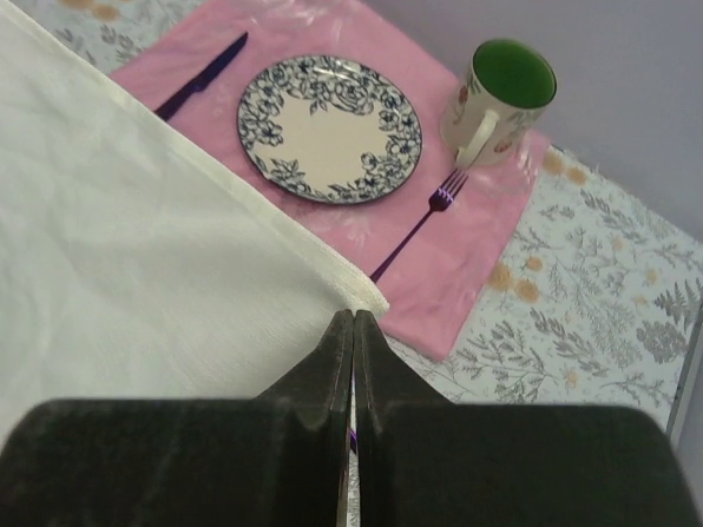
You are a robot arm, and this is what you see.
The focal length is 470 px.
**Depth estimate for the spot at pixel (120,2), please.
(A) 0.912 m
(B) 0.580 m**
(B)

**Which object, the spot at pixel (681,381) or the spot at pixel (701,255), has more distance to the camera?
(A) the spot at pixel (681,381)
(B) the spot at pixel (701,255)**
(B)

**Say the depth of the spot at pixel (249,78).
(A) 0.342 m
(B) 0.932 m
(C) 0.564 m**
(C)

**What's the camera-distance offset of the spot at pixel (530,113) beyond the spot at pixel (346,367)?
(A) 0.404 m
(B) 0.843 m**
(A)

